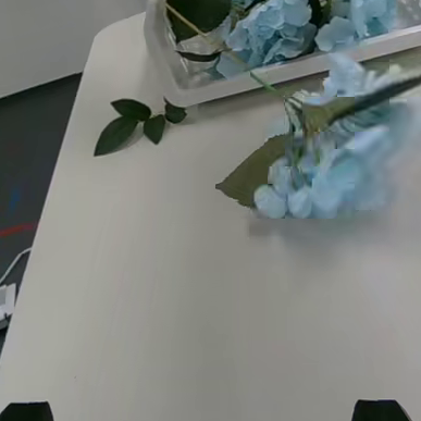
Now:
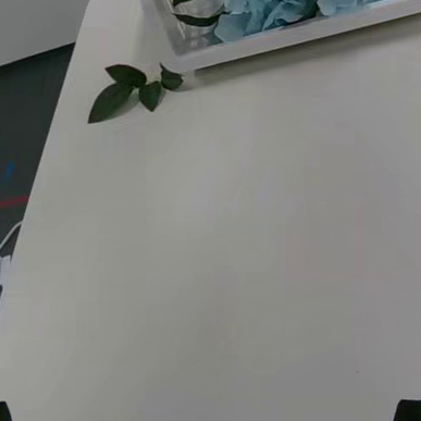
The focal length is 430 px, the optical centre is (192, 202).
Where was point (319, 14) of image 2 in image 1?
[317, 50]
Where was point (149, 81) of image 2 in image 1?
[153, 114]
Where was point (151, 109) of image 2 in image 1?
[156, 142]
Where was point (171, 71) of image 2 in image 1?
[174, 105]
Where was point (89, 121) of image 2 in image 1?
[95, 153]
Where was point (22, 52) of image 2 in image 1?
[28, 83]
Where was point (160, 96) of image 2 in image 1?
[164, 129]
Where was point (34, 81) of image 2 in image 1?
[39, 110]
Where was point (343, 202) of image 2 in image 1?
[345, 234]
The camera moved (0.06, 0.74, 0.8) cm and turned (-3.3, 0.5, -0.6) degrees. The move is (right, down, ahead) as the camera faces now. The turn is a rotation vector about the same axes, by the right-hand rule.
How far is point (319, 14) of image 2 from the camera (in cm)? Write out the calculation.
In image 1: (317, 50)
Lens distortion: small
Without the rotation = (317, 50) rotated by (3.3, -0.5, 0.6) degrees = (317, 23)
Disparity in y = 23 − 14 = 9 px, too small to triangulate
Depth ≈ 49.3 cm
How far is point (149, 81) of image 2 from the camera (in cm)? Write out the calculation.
In image 1: (153, 114)
Lens distortion: small
Without the rotation = (153, 114) rotated by (3.3, -0.5, 0.6) degrees = (150, 87)
Disparity in y = 87 − 81 = 6 px, too small to triangulate
Depth ≈ 59.1 cm
